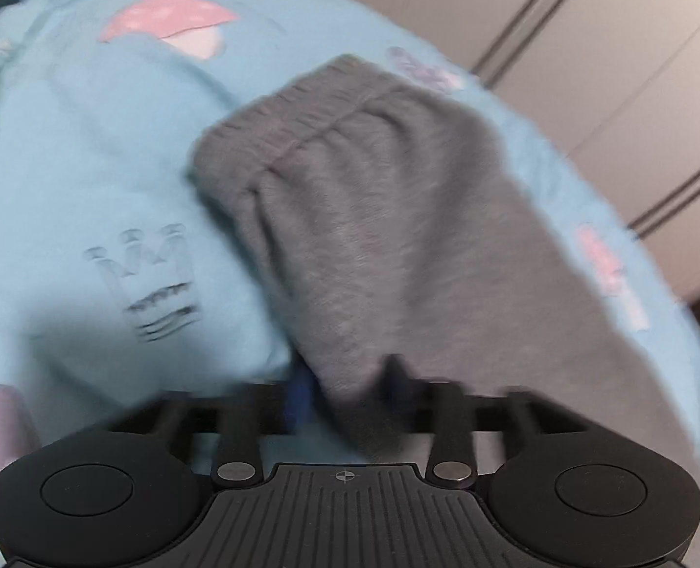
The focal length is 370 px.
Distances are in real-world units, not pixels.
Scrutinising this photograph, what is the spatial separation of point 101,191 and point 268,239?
10.5cm

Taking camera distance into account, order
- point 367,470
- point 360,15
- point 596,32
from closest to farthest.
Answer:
point 367,470 → point 360,15 → point 596,32

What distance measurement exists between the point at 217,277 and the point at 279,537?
145 millimetres

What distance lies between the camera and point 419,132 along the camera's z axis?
186 millimetres

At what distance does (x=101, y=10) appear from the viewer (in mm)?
218

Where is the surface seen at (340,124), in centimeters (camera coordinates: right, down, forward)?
(-0.5, -8.1, 17.4)

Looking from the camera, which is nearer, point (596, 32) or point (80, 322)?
point (80, 322)

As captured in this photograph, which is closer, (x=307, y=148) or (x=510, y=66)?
(x=307, y=148)

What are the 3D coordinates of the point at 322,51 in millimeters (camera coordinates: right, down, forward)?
(-27, -228, 307)

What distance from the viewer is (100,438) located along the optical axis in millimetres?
61

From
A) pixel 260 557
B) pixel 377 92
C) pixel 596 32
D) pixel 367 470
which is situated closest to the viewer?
pixel 260 557

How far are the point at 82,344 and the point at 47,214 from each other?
0.076 meters

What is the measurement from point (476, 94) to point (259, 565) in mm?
523

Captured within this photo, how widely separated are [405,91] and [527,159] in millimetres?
271

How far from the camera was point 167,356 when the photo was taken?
0.147 m

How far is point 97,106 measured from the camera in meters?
0.179

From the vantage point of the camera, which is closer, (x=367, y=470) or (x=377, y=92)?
(x=367, y=470)

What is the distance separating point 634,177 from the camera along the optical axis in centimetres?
96.5

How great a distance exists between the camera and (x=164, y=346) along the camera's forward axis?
148mm

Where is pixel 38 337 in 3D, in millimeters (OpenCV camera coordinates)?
(-140, 25, 119)

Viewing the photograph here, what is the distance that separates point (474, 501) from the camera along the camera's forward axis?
0.173 feet

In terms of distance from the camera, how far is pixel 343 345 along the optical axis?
135mm

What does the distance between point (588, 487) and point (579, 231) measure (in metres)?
0.403
